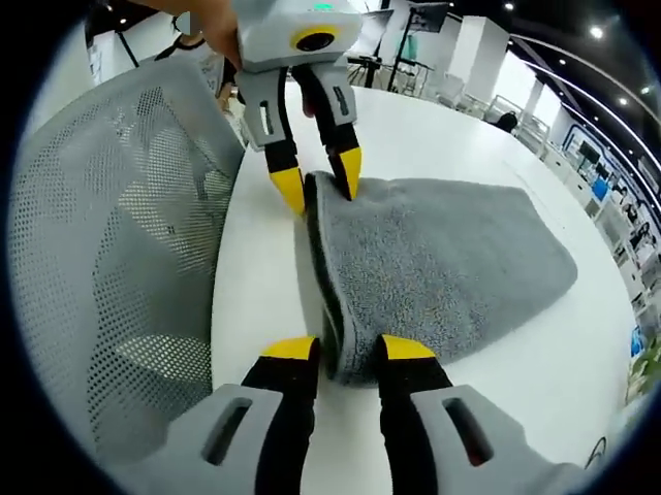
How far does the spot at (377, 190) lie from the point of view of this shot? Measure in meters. Around 0.219 m.
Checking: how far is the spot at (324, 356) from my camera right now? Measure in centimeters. Around 11.8 cm.
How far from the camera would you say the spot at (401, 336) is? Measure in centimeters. About 12.5 cm.
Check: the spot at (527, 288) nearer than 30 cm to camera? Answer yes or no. Yes
